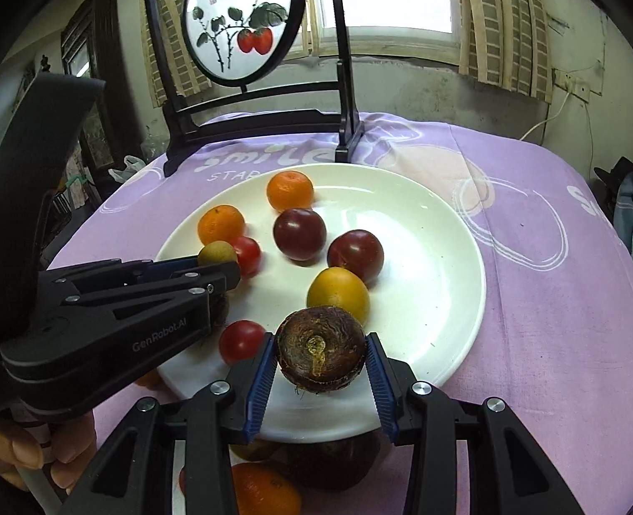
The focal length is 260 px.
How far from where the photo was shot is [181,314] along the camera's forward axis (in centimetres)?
8.1

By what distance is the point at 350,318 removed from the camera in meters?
0.11

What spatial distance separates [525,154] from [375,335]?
1.447 ft

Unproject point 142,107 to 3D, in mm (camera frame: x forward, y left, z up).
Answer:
(1066, 1022, 902)

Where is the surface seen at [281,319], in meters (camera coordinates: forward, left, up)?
(0.173, 0.025, -0.042)

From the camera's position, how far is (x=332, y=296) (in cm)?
14.1

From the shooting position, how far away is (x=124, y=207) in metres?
0.35

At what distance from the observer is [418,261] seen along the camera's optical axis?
7.51 inches

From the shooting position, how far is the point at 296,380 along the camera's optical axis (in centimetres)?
10.1

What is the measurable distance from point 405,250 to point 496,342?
0.10 meters

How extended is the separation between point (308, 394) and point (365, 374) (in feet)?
0.12

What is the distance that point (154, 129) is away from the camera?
1.17 m

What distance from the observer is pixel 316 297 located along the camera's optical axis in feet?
0.48

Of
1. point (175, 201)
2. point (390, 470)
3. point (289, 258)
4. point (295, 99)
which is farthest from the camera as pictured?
point (295, 99)

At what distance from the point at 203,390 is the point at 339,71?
14.40 inches

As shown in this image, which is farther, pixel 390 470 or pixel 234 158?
pixel 234 158

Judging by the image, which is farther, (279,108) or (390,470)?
(279,108)

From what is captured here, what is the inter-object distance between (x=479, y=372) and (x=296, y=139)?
415 mm

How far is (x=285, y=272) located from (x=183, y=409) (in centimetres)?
14.4

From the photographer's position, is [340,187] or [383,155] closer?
[340,187]

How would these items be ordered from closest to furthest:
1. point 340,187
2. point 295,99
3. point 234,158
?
point 340,187
point 234,158
point 295,99

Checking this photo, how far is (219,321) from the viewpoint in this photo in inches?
6.17

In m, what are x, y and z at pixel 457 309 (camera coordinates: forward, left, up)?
(0.143, -0.089, -0.032)
